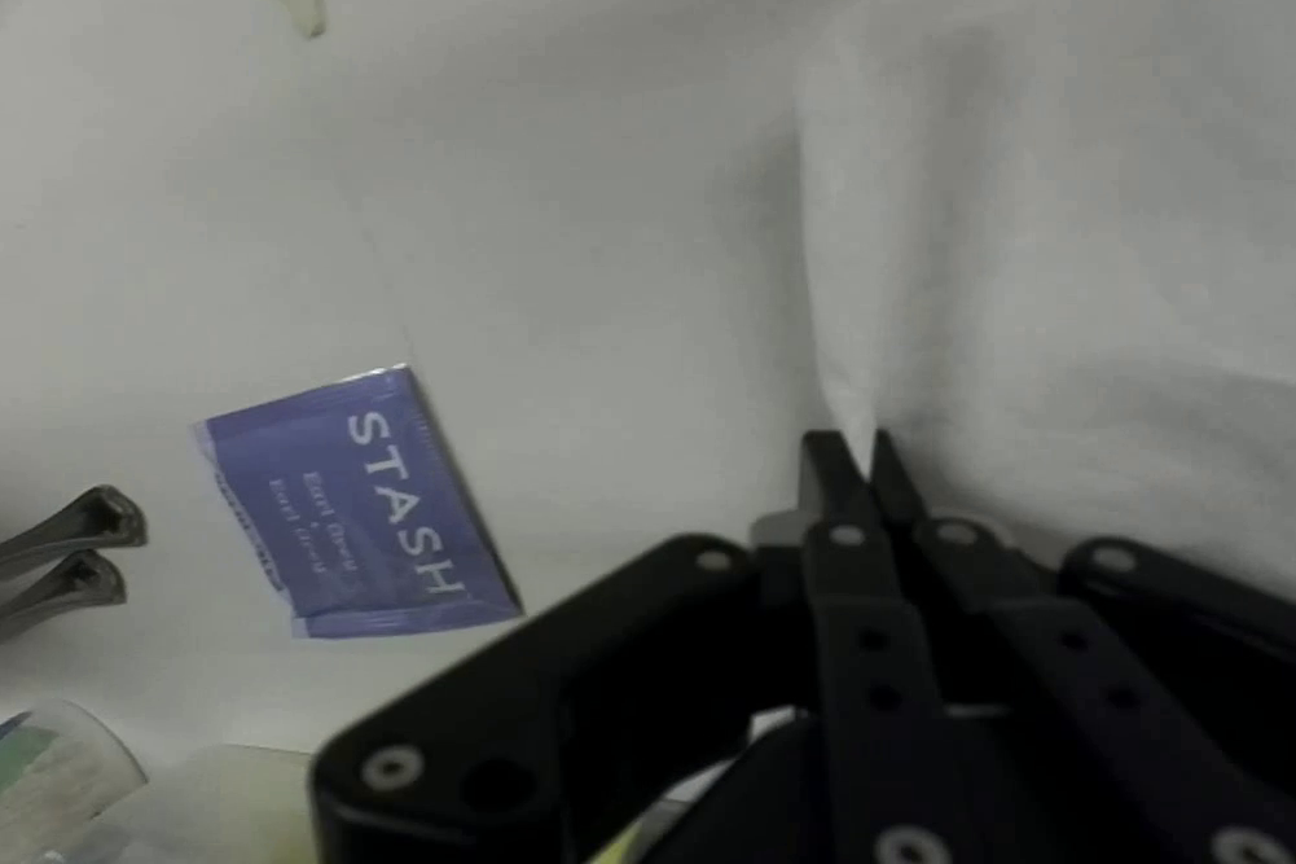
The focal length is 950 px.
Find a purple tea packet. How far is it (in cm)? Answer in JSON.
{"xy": [343, 492], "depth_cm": 23.5}
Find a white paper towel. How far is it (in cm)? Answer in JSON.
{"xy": [1149, 123], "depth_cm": 13.3}
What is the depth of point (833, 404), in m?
0.17
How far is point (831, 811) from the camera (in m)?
0.07
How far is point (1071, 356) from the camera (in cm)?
15.1
